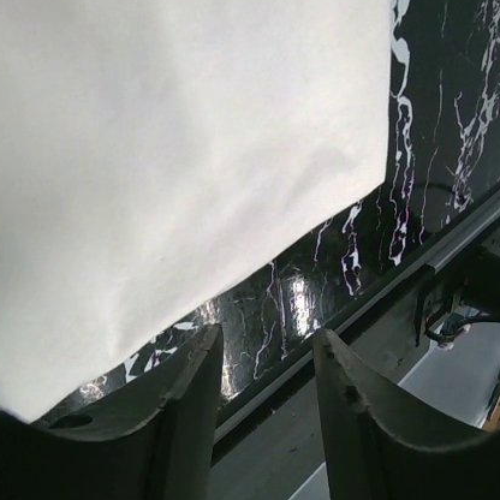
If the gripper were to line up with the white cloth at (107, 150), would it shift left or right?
left

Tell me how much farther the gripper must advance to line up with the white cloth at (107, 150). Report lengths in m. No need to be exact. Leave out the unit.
0.07

